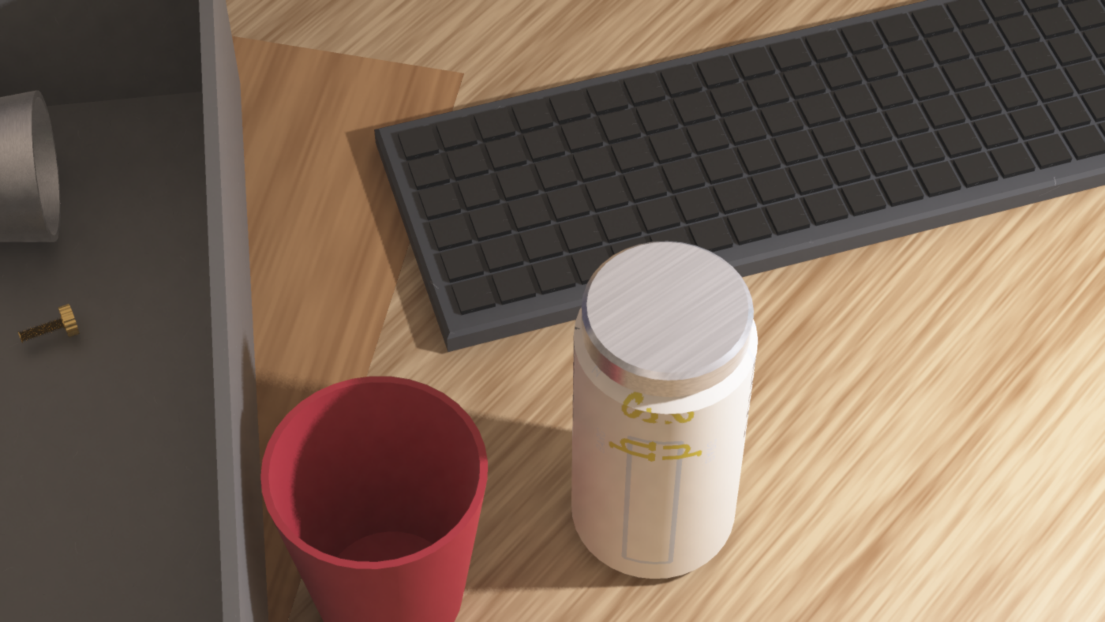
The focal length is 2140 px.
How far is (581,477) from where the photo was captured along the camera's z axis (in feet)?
2.844

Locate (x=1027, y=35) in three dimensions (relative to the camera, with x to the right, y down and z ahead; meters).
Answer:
(0.235, -0.136, 1.061)

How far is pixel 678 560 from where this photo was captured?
88.4 centimetres

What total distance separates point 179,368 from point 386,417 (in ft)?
0.478

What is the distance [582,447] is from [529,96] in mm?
251

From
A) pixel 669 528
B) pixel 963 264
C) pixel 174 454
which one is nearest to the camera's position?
pixel 669 528

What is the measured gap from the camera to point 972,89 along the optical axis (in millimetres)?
1040

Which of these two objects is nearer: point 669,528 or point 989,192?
point 669,528

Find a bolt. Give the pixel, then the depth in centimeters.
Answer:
[54, 325], 96.3 centimeters

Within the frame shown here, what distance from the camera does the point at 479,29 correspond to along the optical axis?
1.087 m

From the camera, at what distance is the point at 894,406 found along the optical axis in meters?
0.952

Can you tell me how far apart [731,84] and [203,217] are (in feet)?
0.860

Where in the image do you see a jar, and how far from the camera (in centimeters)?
(660, 407), 79.3 centimeters

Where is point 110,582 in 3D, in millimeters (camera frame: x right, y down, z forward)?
(-185, 114, 896)

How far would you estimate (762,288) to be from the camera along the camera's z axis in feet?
3.250

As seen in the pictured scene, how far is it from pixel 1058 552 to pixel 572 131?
30.1cm

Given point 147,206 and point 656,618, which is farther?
point 147,206

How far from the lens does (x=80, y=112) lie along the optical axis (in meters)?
1.050

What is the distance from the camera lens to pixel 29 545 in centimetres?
90.7
